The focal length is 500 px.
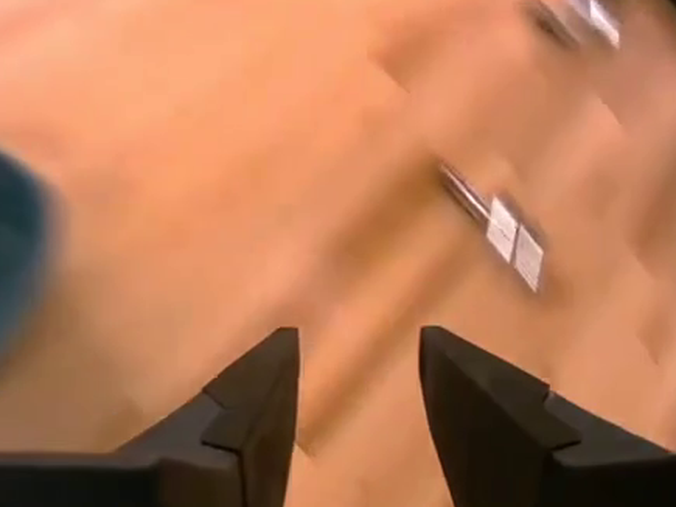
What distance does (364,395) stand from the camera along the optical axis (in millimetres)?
324

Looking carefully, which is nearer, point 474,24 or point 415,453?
point 415,453

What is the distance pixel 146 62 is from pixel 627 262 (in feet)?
1.366

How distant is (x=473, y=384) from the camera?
7.9 cm

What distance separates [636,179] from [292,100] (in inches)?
13.16

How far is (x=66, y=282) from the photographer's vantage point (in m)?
0.274

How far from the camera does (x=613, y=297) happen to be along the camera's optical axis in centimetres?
42.8

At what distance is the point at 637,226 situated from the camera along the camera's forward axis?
46.2 cm

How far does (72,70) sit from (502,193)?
321 millimetres

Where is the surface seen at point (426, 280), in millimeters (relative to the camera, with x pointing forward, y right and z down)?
(362, 63, 20)

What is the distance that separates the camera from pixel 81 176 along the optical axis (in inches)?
11.46

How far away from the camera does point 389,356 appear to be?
0.337m

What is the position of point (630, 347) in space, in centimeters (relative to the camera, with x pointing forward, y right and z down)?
(42.1, 24.1, 7.8)

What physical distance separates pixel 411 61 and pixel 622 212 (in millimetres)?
234

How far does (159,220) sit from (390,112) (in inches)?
7.60

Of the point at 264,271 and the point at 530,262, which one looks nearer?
the point at 264,271

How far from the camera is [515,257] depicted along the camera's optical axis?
15.70 inches

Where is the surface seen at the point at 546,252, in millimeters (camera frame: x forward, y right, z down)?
(412, 168, 0)

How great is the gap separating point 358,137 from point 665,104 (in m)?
0.359

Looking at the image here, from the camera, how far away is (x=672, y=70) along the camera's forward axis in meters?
0.542

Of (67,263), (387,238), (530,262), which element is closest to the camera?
(67,263)

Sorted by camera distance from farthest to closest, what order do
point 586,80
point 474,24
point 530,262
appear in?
point 586,80 > point 474,24 > point 530,262

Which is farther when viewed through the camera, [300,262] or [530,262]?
[530,262]
